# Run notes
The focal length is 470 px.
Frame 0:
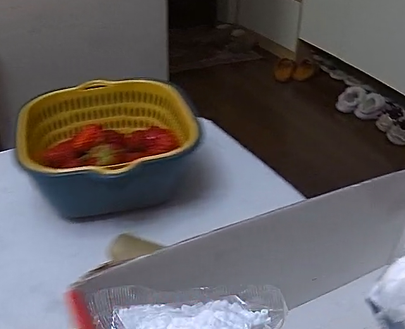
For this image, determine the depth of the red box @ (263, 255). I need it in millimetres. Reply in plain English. Estimated at 322 millimeters.
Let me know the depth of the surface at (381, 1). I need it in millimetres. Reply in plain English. Roughly 2027 millimeters from the viewpoint.
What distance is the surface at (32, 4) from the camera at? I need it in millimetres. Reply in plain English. Approximately 1109 millimeters.
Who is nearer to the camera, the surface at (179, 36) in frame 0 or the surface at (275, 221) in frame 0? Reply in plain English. The surface at (275, 221) in frame 0 is closer.
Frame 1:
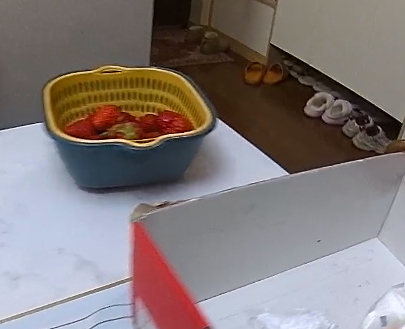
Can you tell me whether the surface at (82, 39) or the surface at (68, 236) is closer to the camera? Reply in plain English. I'd say the surface at (68, 236).
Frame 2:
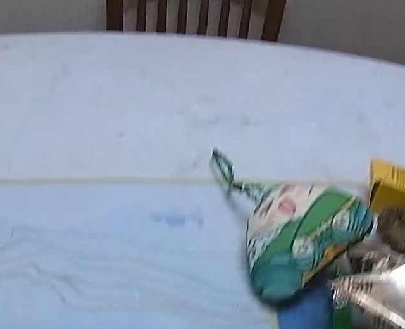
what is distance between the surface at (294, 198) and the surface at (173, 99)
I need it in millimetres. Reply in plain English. About 214 millimeters, straight-line.
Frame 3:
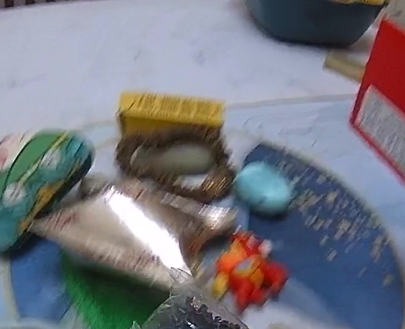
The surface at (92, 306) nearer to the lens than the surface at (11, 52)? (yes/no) yes
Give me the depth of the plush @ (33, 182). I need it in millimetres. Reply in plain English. I'd estimate 252 millimeters.
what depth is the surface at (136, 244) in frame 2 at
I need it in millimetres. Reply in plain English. Somewhere near 291 millimeters.
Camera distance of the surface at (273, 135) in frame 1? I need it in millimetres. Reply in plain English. The surface at (273, 135) in frame 1 sits about 2220 millimeters away.
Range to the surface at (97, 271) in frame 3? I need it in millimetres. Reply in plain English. The surface at (97, 271) in frame 3 sits about 245 millimeters away.
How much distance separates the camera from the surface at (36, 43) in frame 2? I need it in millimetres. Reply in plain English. The camera is 550 millimeters from the surface at (36, 43) in frame 2.
